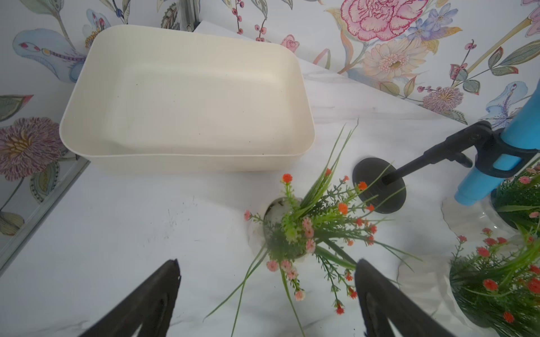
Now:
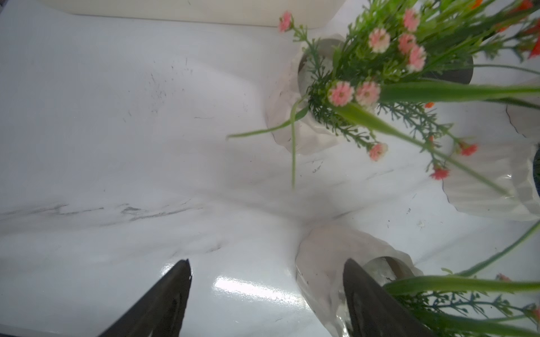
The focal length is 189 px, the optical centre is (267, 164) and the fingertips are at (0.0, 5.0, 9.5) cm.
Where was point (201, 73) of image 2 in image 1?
[203, 206]
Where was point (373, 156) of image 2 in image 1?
[298, 297]
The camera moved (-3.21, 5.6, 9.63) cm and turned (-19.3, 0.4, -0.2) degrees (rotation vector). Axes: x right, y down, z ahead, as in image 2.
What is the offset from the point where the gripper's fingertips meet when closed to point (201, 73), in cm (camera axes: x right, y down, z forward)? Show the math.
Same point in image 1: (203, 206)
Lens distortion: small, but non-square pixels can throw off triangulation
Estimated depth ~ 21.7 cm
Right of the camera ~ -7.5 cm
Down from the camera ~ -9.7 cm
Offset = (right, down, depth) - fingertips = (-7.5, -9.7, 21.7) - (0.0, 5.0, 9.5) = (-7.5, -14.7, 12.2) cm
Between the fingers? no
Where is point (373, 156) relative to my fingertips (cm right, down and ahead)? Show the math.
Same point in image 1: (298, 297)
Lens distortion: small
Corrected for the turn = (298, 297) rotated by (19.3, -0.4, 0.2) degrees = (292, 218)
Parallax in x = 292 - 373 = -81 px
Pixels from centre = 292 - 267 = 25 px
Depth = (focal length * move right - pixels from centre * move ahead) / parallax = (189 * (-3.21) - 25 * 9.63) / (-81) = (-606.69 - 240.75) / (-81) = -847.44 / (-81) = 10.5 cm
Right of the camera = (x - centre x) * depth / focal length = (373 - 267) * 10.5 / 189 = 5.9 cm
Down from the camera = (y - centre y) * depth / focal length = (156 - 164) * 10.5 / 189 = -0.4 cm
Offset = (right, down, depth) - fingertips = (5.9, -0.4, 10.5) - (0.0, 5.0, 9.5) = (5.9, -5.4, 1.0) cm
Between the fingers? no
